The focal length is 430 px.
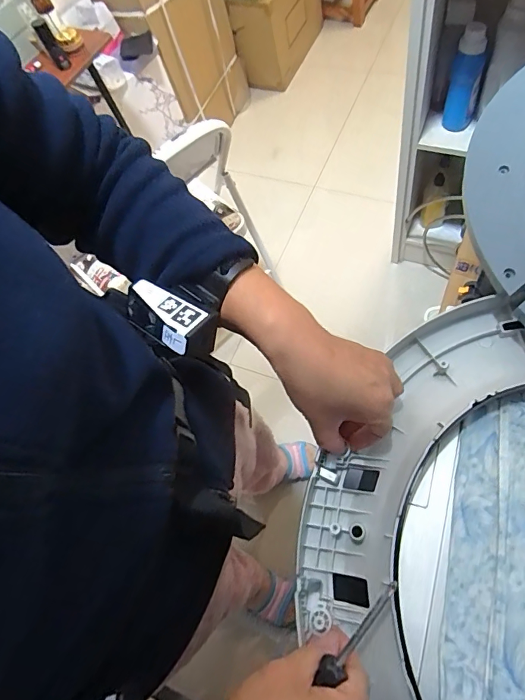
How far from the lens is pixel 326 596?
1.173 ft

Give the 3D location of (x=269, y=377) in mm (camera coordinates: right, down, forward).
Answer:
(37, 62, 1304)

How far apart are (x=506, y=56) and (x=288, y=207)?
0.955m

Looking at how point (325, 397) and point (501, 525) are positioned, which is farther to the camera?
point (501, 525)

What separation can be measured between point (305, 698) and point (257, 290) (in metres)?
0.245

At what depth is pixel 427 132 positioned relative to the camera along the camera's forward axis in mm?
931

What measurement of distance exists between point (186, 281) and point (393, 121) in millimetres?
1623

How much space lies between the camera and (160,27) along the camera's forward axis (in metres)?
1.243

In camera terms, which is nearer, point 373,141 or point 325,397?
point 325,397

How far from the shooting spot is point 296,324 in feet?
1.012

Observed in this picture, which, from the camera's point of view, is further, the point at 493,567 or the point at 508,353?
the point at 508,353

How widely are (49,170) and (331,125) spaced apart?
165.7 centimetres

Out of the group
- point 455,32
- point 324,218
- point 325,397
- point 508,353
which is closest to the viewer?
point 325,397

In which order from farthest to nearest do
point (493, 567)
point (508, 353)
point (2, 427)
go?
point (508, 353), point (493, 567), point (2, 427)

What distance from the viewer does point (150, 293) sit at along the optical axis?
30.6cm

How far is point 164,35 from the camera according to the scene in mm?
1260

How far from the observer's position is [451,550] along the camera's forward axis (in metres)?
0.352

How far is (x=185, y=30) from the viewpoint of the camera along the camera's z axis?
1471 mm

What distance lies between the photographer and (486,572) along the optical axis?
0.345m

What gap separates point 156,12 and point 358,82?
30.95 inches

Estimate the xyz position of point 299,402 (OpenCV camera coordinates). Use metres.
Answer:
(0.031, 0.034, 0.323)

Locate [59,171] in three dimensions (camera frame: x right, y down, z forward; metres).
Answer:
(-0.129, -0.121, 0.289)

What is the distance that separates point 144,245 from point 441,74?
91.5 centimetres
